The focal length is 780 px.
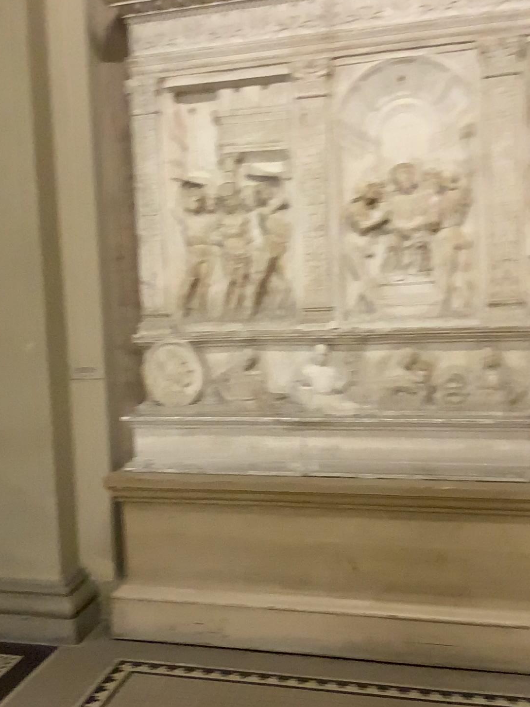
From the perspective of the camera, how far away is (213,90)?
11.3ft

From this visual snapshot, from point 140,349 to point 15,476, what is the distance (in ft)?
2.74

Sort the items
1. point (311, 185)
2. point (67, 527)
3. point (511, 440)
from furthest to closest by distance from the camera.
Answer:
1. point (67, 527)
2. point (311, 185)
3. point (511, 440)

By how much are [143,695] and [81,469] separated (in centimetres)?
112

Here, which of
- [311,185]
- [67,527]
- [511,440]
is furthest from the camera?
[67,527]

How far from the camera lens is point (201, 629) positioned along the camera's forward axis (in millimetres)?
3444

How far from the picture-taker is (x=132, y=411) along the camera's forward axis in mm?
3628

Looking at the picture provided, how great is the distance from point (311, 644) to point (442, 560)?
2.18ft

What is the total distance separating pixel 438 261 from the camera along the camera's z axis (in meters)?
3.29

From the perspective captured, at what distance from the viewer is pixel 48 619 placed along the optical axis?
3552 mm

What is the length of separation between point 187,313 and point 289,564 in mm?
1215

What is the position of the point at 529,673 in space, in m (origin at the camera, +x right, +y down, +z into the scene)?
(1.04, 1.26, 3.08)

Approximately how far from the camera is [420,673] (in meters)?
3.12

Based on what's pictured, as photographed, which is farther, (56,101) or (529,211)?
(56,101)

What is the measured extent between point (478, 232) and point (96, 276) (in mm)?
1750

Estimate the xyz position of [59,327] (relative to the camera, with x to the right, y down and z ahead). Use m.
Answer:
(-0.96, -0.12, 3.60)

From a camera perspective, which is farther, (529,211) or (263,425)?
(263,425)

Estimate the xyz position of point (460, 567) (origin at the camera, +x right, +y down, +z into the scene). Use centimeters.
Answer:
(81, 89, 323)

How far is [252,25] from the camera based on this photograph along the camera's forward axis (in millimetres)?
3365

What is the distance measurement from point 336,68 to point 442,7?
1.57ft

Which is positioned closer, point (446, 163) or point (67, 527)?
point (446, 163)

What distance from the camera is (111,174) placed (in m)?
3.72

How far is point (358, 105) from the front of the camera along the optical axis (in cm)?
333
